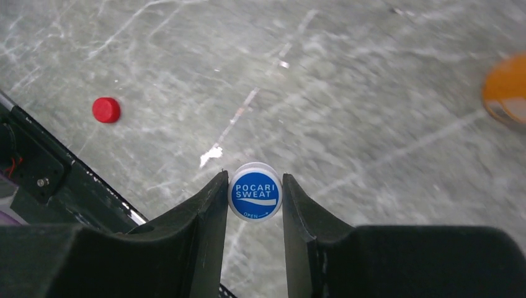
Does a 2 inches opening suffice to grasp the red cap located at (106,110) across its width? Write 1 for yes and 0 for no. 1
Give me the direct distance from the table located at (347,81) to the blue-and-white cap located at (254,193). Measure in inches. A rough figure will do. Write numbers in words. Eight inches.
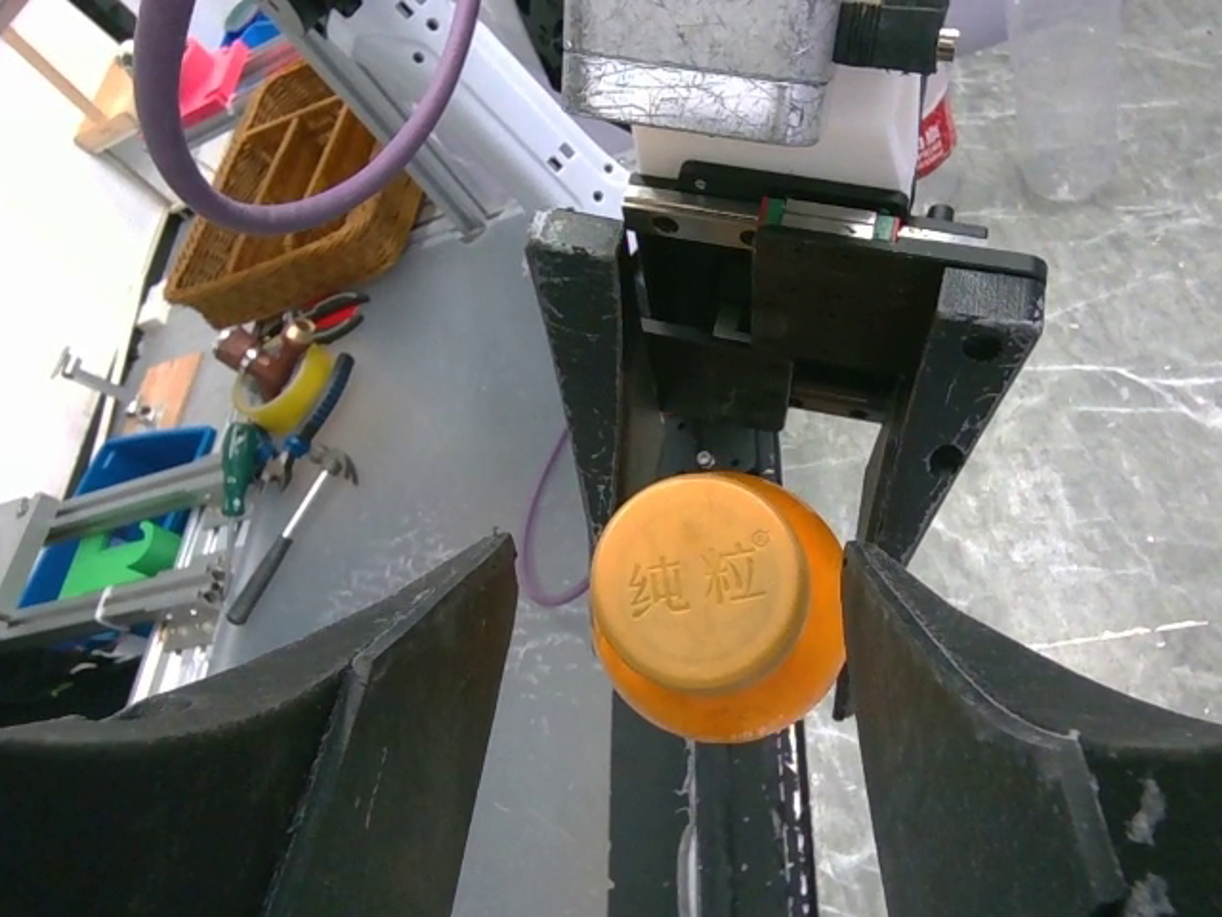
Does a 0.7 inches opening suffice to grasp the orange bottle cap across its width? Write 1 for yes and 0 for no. 0
